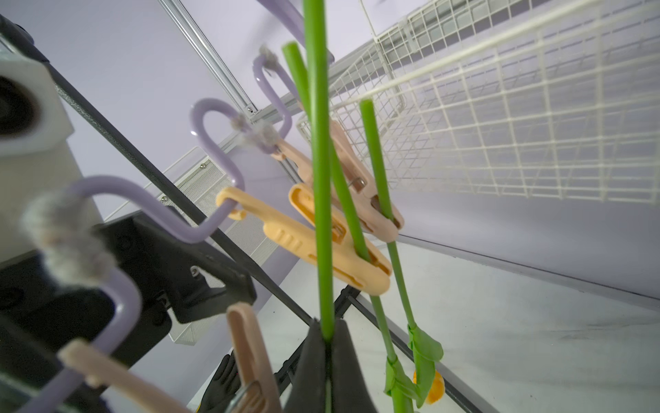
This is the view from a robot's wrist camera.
Is the closest approach of the TCP's axis to the pink clothespin at <367, 215> within 30mm? True or false?
=> false
Is the closest approach of the TCP's axis to the yellow clothespin at <296, 242> within 23mm? True or false?
=> false
How far must I push the gripper forward so the fingertips line up with the yellow clothespin at <296, 242> (mm)?
=> That'd be 13mm.
how much further forward from the fingertips to the pink clothespin at <367, 215>
Use mm.
=> Around 29mm to go.
